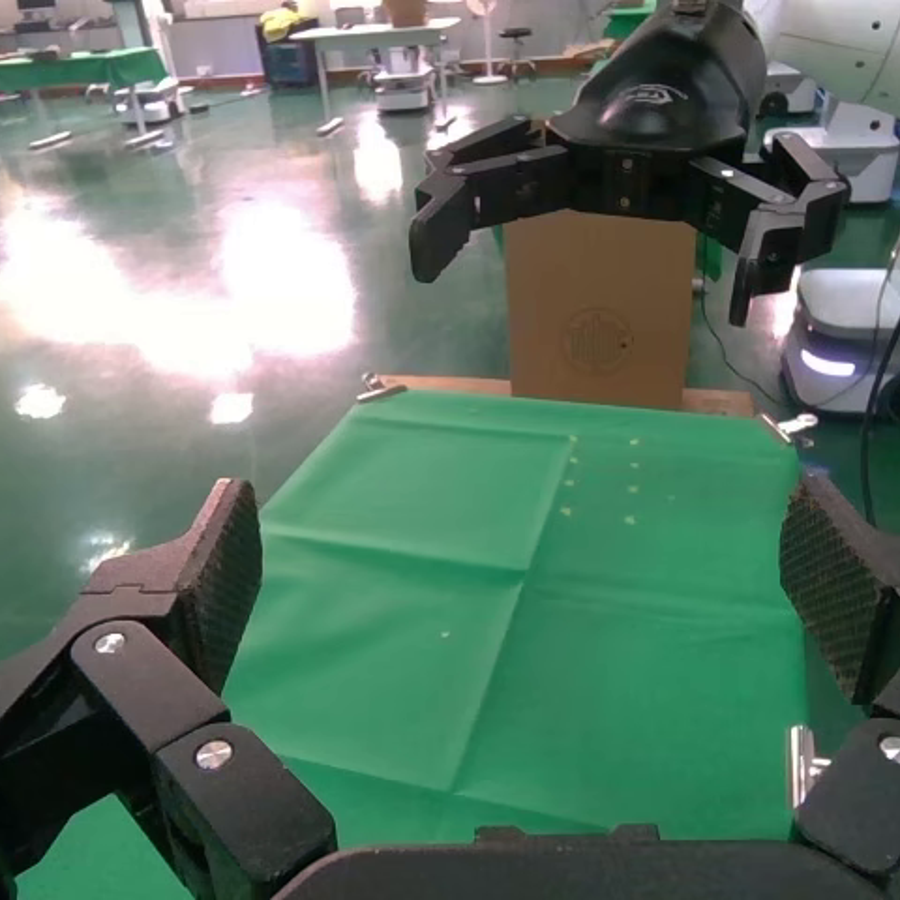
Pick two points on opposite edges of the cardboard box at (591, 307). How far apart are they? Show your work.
Real size ≈ 41.3 cm
Edges: (508, 301), (690, 316)
Size in the image = √((690 − 508)² + (316 − 301)²) = 183 px
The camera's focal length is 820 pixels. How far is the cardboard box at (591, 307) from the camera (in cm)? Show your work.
Depth = focal length × real size / size in the image = 820 × 41.3 / 183 = 185.1 cm
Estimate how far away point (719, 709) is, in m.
0.705
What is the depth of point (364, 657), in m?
0.772
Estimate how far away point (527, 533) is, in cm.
91.9
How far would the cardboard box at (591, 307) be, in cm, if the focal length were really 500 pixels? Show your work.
Depth = focal length × real size / size in the image = 500 × 41.3 / 183 = 112.8 cm
